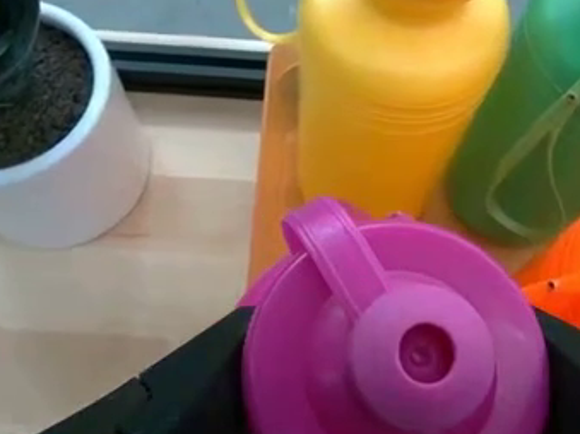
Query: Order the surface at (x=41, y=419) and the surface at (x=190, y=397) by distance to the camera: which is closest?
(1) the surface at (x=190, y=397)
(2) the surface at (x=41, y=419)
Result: (1)
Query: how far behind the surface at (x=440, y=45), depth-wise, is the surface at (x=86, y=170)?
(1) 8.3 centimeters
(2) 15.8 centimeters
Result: (1)
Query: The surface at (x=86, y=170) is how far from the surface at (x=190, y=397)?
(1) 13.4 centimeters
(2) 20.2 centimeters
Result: (2)
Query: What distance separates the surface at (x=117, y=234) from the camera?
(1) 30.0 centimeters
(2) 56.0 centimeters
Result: (1)
